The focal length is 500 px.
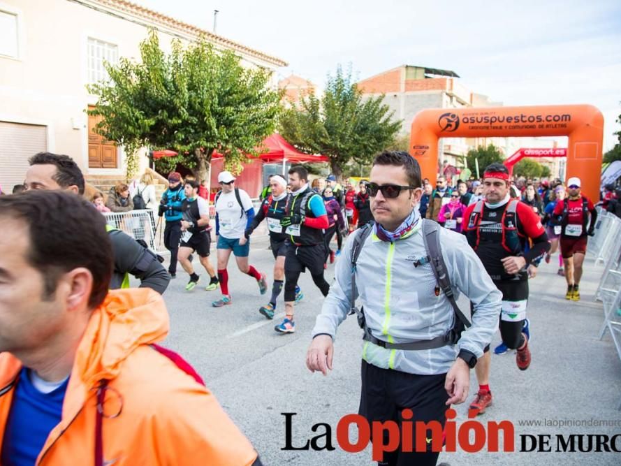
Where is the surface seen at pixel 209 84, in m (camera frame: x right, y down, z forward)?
(-2.97, -4.37, 14.77)

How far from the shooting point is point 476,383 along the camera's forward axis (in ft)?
15.3

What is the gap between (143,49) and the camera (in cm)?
1476

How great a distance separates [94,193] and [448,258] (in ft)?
9.52

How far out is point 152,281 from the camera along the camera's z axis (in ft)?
8.90

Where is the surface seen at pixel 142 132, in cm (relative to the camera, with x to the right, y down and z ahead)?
(-496, -298, 1477)

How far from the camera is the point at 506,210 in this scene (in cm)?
448

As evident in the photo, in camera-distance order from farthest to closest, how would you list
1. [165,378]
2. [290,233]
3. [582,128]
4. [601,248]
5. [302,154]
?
[302,154]
[582,128]
[601,248]
[290,233]
[165,378]

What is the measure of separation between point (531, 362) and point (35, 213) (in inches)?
208

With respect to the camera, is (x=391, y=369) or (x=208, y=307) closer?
(x=391, y=369)

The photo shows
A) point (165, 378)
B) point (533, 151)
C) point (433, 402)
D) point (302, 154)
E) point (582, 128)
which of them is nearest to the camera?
point (165, 378)

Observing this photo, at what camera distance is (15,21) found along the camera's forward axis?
1526 centimetres

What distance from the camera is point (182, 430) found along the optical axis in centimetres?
112

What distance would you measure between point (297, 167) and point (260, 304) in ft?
7.53

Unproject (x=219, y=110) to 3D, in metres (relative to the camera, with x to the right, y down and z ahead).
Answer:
(-2.72, -3.66, 14.98)

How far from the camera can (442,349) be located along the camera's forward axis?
2.43 meters

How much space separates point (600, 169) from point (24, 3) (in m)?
17.9

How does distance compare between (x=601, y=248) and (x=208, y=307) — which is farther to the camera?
(x=601, y=248)

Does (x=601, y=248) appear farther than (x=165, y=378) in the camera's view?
Yes

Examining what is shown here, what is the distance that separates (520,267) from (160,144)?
43.9 ft

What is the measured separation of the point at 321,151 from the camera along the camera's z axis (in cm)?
2681

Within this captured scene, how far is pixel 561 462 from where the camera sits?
341cm

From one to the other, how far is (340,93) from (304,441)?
1009 inches
